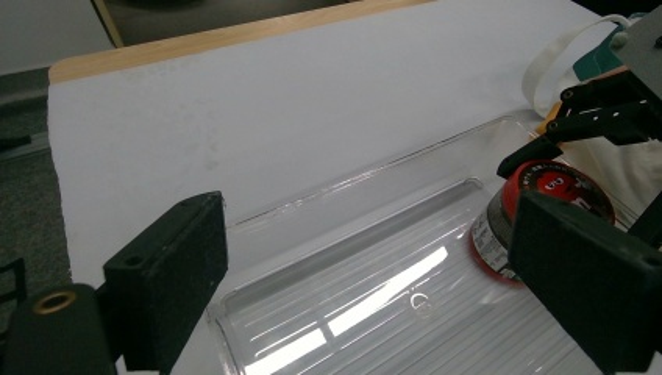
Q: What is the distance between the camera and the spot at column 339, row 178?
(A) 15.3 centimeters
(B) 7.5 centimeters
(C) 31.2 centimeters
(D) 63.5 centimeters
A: C
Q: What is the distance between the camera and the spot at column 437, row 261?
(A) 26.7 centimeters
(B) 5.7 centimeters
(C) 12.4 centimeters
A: A
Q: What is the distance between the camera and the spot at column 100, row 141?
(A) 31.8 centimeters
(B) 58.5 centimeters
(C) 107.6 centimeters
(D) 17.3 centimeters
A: A
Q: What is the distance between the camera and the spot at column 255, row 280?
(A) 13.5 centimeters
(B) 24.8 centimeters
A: B
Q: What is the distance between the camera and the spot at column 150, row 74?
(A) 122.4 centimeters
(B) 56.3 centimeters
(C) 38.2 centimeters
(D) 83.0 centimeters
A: C
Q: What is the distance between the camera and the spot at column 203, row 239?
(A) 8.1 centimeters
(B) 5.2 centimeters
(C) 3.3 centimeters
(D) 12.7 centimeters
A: A
